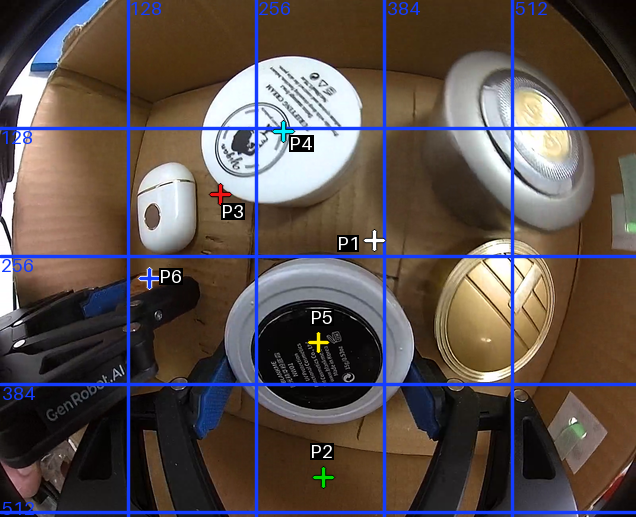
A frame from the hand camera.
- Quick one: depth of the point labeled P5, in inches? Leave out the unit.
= 3.2
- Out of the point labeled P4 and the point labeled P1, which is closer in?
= point labeled P4
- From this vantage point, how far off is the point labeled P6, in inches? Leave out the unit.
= 4.7
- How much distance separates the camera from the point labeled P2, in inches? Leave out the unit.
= 4.5
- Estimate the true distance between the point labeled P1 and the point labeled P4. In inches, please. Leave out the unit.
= 2.6
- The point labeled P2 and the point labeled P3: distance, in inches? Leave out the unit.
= 7.3
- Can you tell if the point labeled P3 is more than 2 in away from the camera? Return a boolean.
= true
